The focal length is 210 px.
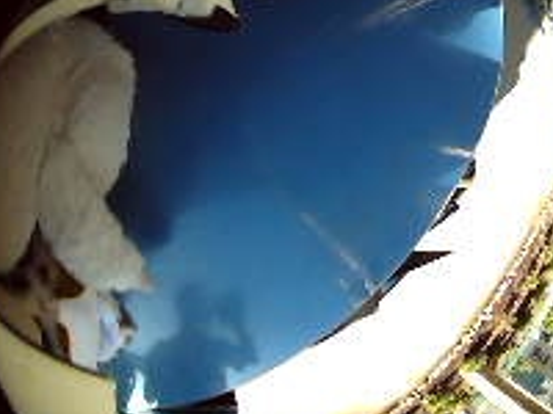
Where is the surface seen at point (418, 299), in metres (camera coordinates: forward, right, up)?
(1.347, 1.119, -0.783)

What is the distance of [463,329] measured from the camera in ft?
6.766

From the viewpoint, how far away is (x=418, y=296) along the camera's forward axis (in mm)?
1337

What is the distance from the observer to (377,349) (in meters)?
1.387

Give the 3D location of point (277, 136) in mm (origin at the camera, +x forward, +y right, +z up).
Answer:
(103, 0, 35)

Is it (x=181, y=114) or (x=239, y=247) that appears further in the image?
(x=239, y=247)

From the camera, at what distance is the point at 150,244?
0.348ft

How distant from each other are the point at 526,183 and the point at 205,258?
12.341 ft

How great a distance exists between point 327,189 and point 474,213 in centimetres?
207.2

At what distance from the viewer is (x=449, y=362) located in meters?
2.327

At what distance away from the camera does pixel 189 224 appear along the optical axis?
10.7 cm

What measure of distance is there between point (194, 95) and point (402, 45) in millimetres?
127

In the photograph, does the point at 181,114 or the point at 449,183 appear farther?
the point at 449,183

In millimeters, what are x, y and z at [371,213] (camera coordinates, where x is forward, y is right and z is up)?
(130, 63, -5)

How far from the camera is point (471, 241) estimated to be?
4.606ft

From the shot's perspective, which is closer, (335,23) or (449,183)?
(335,23)

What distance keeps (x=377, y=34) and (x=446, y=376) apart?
5.383 metres

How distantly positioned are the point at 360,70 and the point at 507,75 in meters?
2.563

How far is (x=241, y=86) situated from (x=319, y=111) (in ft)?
0.134

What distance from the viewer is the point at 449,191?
14.3 cm

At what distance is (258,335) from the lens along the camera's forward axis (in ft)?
0.461
